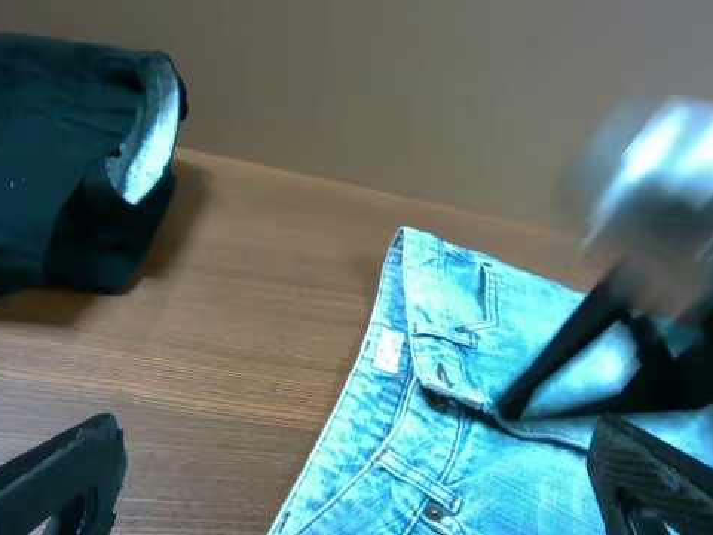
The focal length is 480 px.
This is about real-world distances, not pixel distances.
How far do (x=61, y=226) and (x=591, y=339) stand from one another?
0.310 m

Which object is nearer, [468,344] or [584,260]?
[468,344]

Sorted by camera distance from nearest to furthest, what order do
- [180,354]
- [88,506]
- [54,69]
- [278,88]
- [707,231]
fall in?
[88,506] < [707,231] < [180,354] < [54,69] < [278,88]

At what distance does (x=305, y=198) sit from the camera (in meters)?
0.548

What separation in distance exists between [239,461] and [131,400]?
0.241ft

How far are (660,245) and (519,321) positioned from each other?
27.2 centimetres

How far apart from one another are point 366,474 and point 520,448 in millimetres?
101

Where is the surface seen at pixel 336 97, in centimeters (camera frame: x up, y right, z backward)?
(19.4, -2.3, -55.0)

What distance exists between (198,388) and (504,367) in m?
0.204

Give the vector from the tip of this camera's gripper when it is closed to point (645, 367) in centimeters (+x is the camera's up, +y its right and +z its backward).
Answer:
(-0.5, 11.2, -8.9)

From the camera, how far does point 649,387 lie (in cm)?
18.5

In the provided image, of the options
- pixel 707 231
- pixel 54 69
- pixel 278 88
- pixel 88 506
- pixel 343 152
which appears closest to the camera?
pixel 88 506

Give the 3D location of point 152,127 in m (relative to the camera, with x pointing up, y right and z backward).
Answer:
(0.116, -0.168, -0.398)

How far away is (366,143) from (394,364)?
0.336 m

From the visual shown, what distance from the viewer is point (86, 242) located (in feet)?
1.099

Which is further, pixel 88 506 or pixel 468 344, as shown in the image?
pixel 468 344

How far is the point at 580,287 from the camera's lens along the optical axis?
1.767ft

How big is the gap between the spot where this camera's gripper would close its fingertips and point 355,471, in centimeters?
18.0

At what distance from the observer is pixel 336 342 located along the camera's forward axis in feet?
1.192

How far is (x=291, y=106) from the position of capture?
0.554m

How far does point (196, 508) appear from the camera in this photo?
0.777ft

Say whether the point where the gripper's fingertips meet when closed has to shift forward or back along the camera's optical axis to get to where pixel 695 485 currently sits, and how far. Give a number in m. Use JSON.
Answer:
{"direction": "back", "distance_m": 0.029}

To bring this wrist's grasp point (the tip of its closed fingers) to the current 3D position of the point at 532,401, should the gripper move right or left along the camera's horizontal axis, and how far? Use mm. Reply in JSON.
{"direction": "right", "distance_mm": 72}

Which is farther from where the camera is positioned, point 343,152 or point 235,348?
point 343,152

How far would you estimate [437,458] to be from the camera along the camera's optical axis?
271 millimetres

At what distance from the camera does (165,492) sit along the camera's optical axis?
0.239 metres

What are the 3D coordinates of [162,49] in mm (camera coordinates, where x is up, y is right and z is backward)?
(233, -208, -516)
